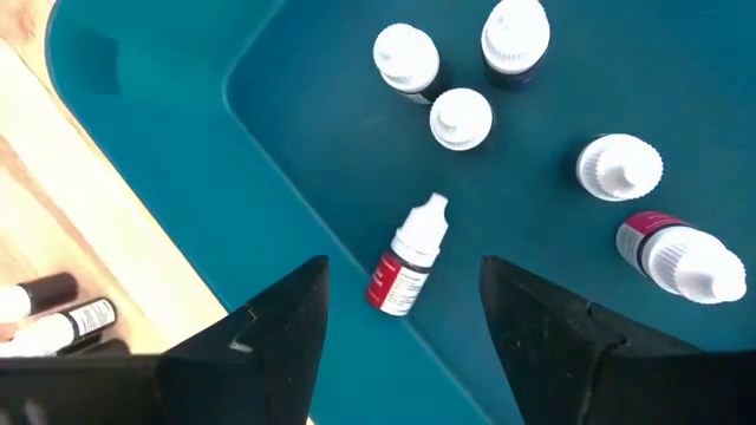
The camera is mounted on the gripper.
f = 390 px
> which of the white cap seen at (620, 165) and the small bottle seen at (403, 269) does the camera see from farther away
small bottle
> How far is the small bottle seen at (403, 269) away from the white cap seen at (620, 165)? Use metres. Digits only.
0.074
> Estimate the actual length of the small bottle seen at (403, 269). Use metres. Digits only.
0.048
> Ignore everything else; how wide is the small bottle seen at (403, 269)? Use metres. Digits only.
0.016
